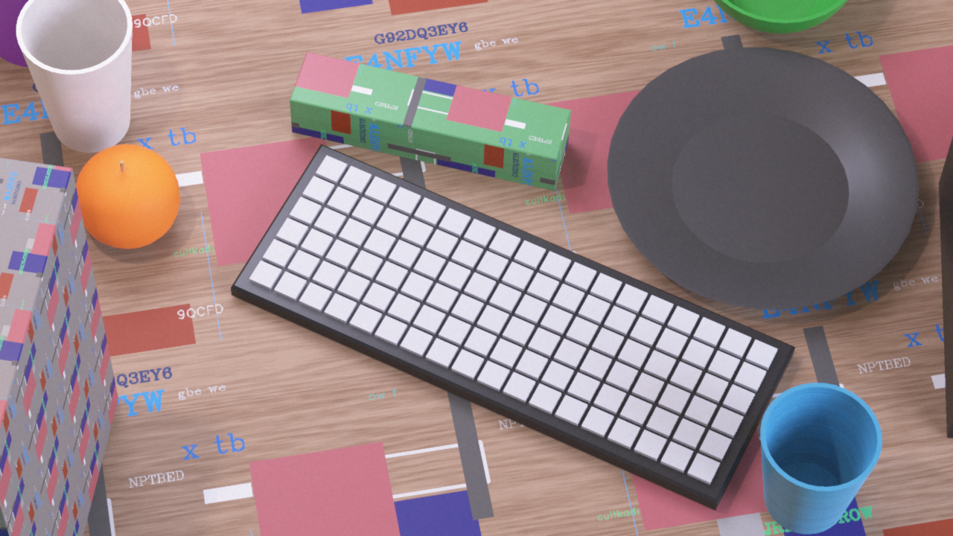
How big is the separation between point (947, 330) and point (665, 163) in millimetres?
229

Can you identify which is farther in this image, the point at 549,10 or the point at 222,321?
the point at 549,10

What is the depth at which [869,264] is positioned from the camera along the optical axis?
186.8cm

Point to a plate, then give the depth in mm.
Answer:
[762,178], 1919 mm

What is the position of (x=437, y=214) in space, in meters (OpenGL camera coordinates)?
(-0.027, 0.037, -1.884)

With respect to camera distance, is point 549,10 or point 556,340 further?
point 549,10

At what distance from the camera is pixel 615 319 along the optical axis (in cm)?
184.4

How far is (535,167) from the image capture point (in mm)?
1895

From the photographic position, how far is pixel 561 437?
5.931 feet

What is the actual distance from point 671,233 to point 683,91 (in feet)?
0.378

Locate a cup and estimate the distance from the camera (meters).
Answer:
(80, 44), 1.909 meters

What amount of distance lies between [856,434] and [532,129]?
1.040 feet

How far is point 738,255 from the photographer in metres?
1.886

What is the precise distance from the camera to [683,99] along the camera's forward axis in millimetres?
1941

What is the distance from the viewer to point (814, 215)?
1.904 m

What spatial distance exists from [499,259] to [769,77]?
0.807ft

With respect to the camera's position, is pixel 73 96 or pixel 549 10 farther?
pixel 549 10

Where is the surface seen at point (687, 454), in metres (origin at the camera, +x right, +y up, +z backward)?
(0.137, -0.121, -1.793)

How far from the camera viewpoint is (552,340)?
1.835 meters
